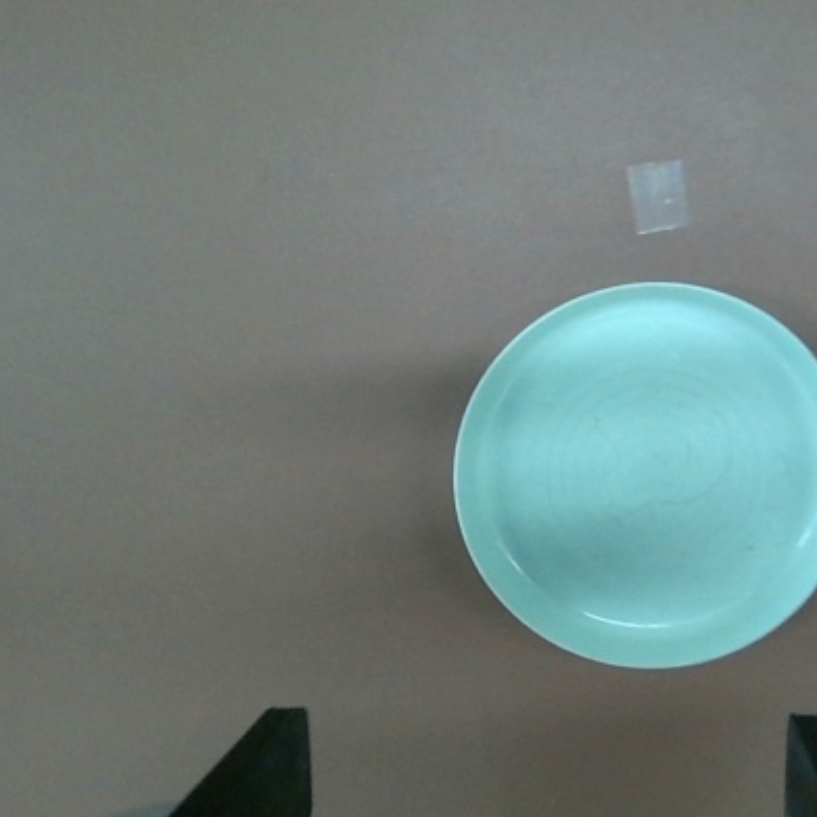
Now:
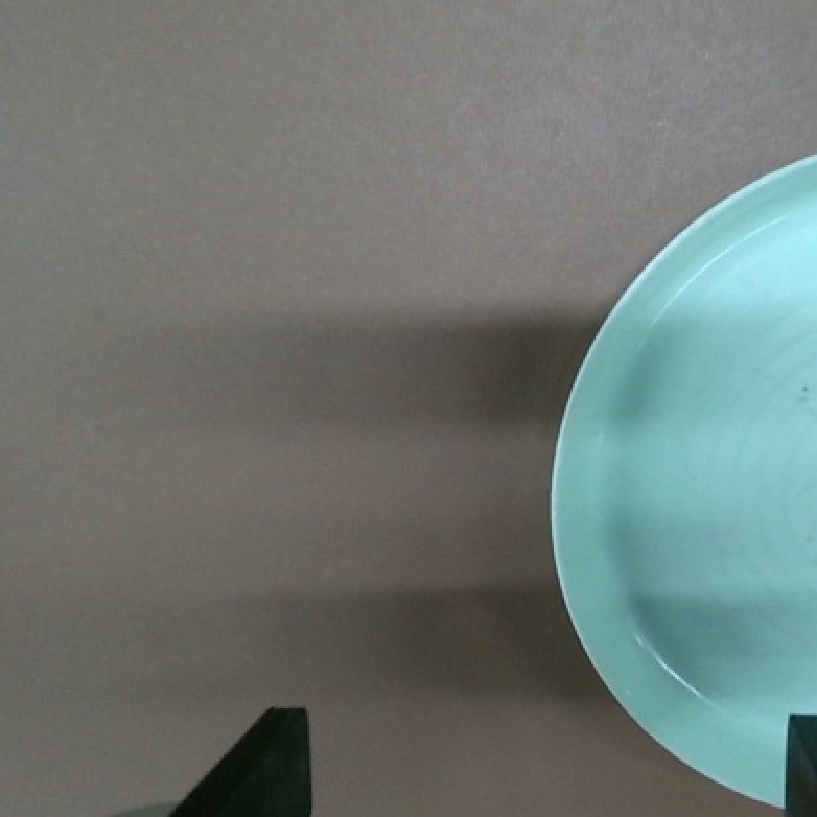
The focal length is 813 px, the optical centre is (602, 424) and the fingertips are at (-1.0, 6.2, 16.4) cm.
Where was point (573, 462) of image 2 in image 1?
[467, 468]
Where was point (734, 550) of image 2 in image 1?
[566, 512]
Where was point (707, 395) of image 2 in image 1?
[542, 425]
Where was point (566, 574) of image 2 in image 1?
[468, 533]
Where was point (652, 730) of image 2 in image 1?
[533, 626]
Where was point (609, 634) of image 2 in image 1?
[496, 566]
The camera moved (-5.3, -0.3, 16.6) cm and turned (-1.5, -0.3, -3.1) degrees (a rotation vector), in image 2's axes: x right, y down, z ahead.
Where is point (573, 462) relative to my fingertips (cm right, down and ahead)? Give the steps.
In image 1: (467, 468)
Lens distortion: small
With the camera's turn undone = (467, 468) rotated by (1.5, 0.3, 3.1) degrees = (470, 439)
Parallax in x = 470 − 573 = -103 px
Pixels from centre = 470 − 602 = -132 px
Depth = (focal length × move right − pixels from centre × move ahead) / parallax = (813 × (-5.3) − (-132) × 16.6) / (-103) = (-4308.9 − (-2191.2)) / (-103) = -2117.7 / (-103) = 20.6 cm
Right of the camera = (x − centre x) × depth / focal length = (573 − 602) × 20.6 / 813 = -0.7 cm
Down from the camera = (y − centre y) × depth / focal length = (462 − 424) × 20.6 / 813 = 1.0 cm
From the fingertips = (right, down, depth) − fingertips = (-0.7, 1.0, 20.6) − (-1.0, 6.2, 16.4) = (0.3, -5.2, 4.2) cm
Between the fingers? no
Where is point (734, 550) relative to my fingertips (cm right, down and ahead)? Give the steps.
In image 1: (566, 512)
Lens distortion: small
With the camera's turn undone = (566, 512) rotated by (1.5, 0.3, 3.1) degrees = (566, 489)
Parallax in x = 566 − 734 = -168 px
Pixels from centre = 566 − 602 = -36 px
Depth = (focal length × move right − pixels from centre × move ahead) / parallax = (813 × (-5.3) − (-36) × 16.6) / (-168) = (-4308.9 − (-597.6)) / (-168) = -3711.3 / (-168) = 22.1 cm
Right of the camera = (x − centre x) × depth / focal length = (734 − 602) × 22.1 / 813 = 3.6 cm
Down from the camera = (y − centre y) × depth / focal length = (550 − 424) × 22.1 / 813 = 3.4 cm
From the fingertips = (right, down, depth) − fingertips = (3.6, 3.4, 22.1) − (-1.0, 6.2, 16.4) = (4.6, -2.8, 5.7) cm
Between the fingers? no
